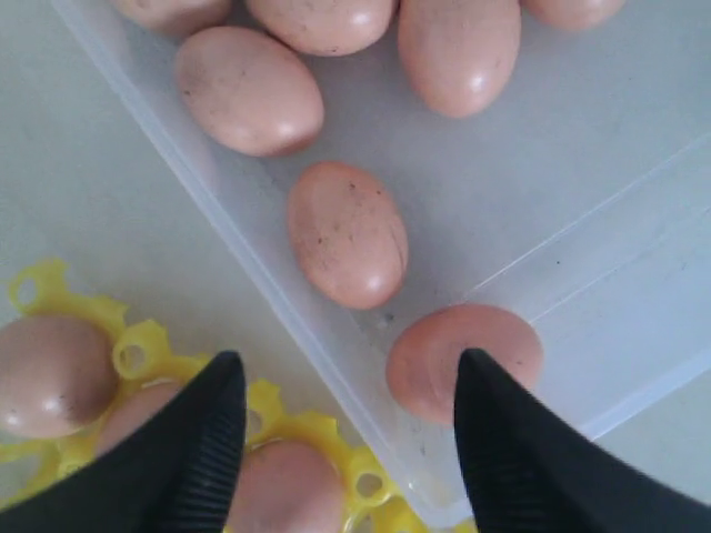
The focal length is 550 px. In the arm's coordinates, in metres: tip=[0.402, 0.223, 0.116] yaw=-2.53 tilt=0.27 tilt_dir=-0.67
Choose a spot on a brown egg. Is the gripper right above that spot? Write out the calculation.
Brown egg: pixel (423, 363)
Where the gripper would land: (365, 309)
Offset right in the picture ≈ 0.022 m
Offset up in the picture ≈ -0.018 m
Picture right, in the arm's axes = (cos(yaw), sin(yaw)) = (cos(-2.53), sin(-2.53)) = (-0.819, -0.574)
Picture up, in the arm's axes = (-sin(yaw), cos(yaw)) = (0.574, -0.819)
Move = offset right × picture right + offset up × picture up = 0.022 × (-0.819, -0.574) + (-0.018) × (0.574, -0.819) = (-0.028, 0.002) m
Goal = tip + move = (0.402, 0.223) + (-0.028, 0.002) = (0.374, 0.225) m
Length of the move = √((-0.028)² + 0.002²) = 0.028 m
Lined up (within 0.02 m)? 0.028 ≥ 0.02, so no
